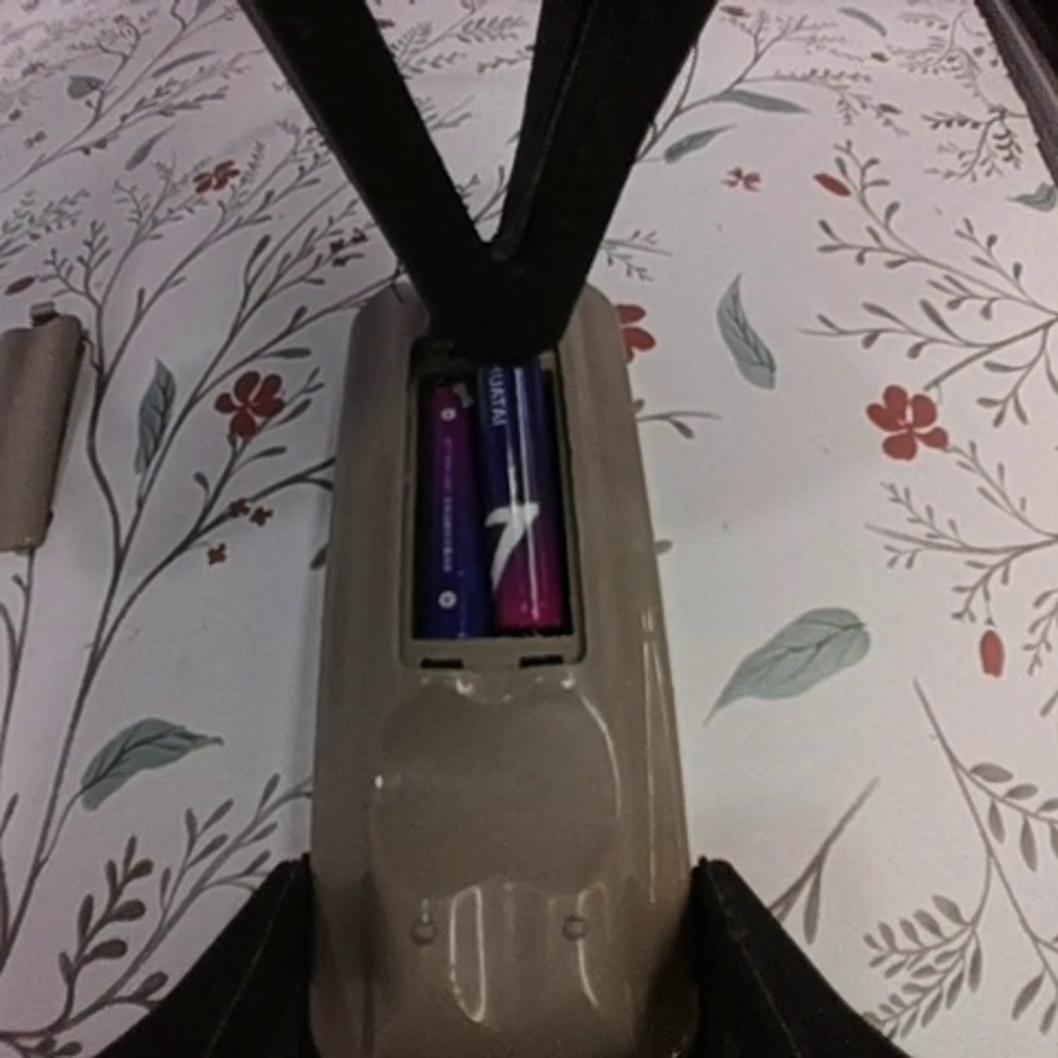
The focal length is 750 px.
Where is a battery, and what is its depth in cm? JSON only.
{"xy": [514, 417], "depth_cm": 10.9}
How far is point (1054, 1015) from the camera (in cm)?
7.9
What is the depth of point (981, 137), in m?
0.190
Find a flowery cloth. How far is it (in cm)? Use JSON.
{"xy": [58, 739], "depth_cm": 11.1}
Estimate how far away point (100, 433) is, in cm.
14.2
